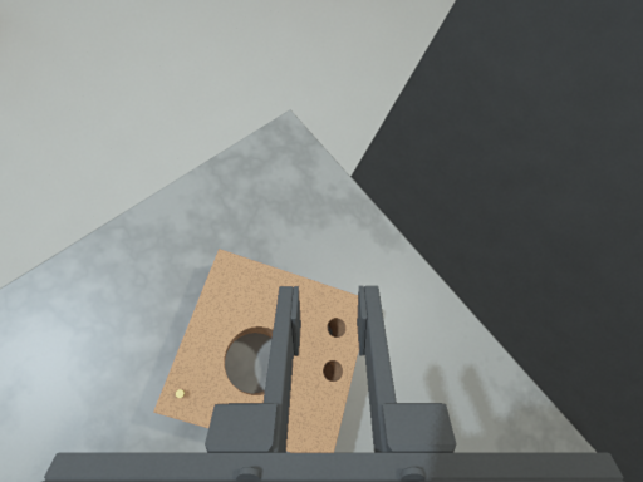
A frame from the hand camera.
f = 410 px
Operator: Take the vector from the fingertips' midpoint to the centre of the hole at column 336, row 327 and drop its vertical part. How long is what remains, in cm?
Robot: 6
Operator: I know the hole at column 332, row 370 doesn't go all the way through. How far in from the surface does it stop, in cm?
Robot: 3
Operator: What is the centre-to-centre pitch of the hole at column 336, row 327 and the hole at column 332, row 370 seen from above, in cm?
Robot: 4
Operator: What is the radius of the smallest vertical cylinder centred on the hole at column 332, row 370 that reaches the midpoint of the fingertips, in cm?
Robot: 5
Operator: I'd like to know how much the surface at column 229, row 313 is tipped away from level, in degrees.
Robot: 0
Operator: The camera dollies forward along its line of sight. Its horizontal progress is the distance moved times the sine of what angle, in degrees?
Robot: 22
